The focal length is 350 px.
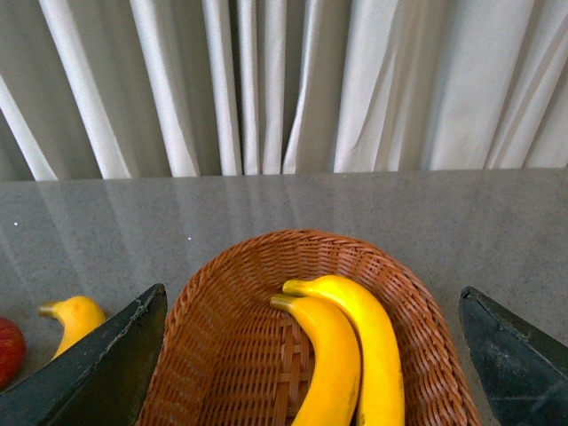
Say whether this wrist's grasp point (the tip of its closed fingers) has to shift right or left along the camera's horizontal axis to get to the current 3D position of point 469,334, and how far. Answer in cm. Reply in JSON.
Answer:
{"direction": "right", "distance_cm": 4.3}

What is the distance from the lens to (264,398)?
301mm

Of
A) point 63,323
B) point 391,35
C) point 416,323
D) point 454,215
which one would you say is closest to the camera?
point 416,323

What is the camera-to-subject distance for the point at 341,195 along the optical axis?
2.011 feet

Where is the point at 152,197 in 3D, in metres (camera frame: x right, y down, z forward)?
(-0.233, -0.035, 0.624)

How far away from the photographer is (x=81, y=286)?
44.2 centimetres

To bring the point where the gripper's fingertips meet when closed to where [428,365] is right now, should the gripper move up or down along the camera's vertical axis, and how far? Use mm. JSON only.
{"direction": "down", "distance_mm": 98}

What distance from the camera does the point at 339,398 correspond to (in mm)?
253

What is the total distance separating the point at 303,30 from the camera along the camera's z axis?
55.2 cm

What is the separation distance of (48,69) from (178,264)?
17.21 inches

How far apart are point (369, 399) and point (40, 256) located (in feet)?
1.55

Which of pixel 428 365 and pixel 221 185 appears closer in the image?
pixel 428 365

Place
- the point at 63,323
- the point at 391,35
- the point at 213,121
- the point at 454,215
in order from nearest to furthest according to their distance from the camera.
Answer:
the point at 63,323 → the point at 391,35 → the point at 454,215 → the point at 213,121

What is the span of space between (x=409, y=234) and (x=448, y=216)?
0.295ft

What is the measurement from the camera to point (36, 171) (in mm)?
679

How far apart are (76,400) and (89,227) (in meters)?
0.56

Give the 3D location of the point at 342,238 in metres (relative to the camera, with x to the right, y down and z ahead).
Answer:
(0.065, 0.024, 0.397)

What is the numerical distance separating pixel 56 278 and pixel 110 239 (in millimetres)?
91

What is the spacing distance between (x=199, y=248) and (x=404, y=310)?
28.9 centimetres

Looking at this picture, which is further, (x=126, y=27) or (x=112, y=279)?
(x=126, y=27)

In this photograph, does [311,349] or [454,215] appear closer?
[311,349]

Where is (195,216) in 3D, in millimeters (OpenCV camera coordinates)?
(-142, 0, 568)

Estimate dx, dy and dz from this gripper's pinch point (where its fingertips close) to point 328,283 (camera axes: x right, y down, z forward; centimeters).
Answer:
(3.9, 4.6, 26.5)

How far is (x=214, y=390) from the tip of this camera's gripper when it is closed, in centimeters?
25.5

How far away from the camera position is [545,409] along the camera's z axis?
7.1cm

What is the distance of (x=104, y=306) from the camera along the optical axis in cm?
41.3

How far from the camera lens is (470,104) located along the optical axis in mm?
593
